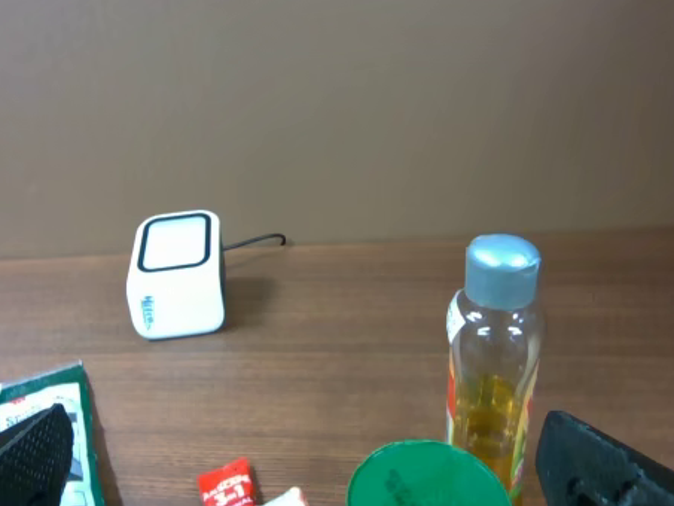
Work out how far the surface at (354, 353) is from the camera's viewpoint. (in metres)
The surface at (354, 353) sits 0.422 m from the camera.
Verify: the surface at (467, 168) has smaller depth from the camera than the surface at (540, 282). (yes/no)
No
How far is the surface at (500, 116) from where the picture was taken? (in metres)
The scene depth at the surface at (500, 116) is 0.572 m.
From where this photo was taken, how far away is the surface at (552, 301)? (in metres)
The surface at (552, 301) is at a depth of 0.478 m.
